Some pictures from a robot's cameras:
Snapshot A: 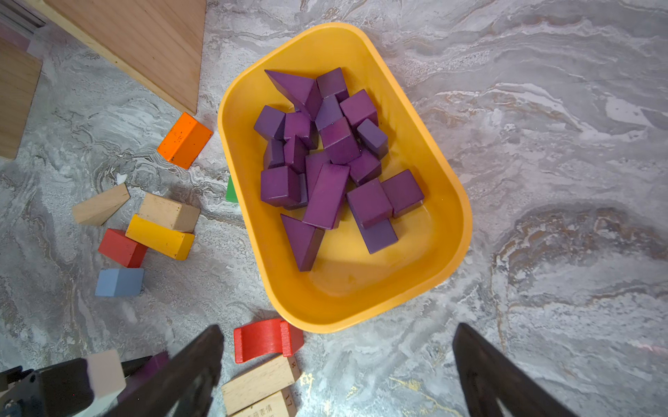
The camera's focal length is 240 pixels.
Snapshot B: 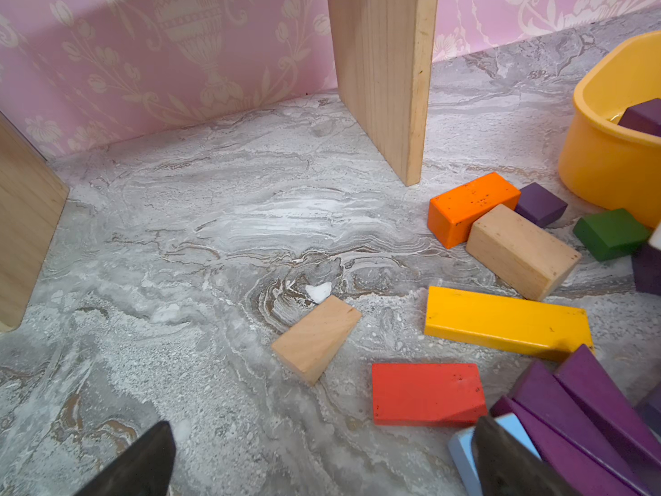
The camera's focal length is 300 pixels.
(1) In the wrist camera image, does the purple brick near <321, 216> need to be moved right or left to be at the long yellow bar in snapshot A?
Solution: Left
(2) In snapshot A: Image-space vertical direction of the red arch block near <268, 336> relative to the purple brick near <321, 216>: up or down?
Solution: Down
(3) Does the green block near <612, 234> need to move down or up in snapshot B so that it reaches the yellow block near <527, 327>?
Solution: Down
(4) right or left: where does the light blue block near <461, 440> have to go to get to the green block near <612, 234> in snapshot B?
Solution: Right
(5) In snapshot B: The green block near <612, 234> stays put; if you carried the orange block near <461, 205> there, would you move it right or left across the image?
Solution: Right
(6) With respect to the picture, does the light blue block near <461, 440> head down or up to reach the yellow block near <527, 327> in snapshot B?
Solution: Up
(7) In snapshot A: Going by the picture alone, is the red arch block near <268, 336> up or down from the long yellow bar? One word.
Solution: Down
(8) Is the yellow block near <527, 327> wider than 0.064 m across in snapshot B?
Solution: Nope
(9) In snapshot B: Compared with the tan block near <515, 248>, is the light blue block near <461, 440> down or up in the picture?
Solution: Down
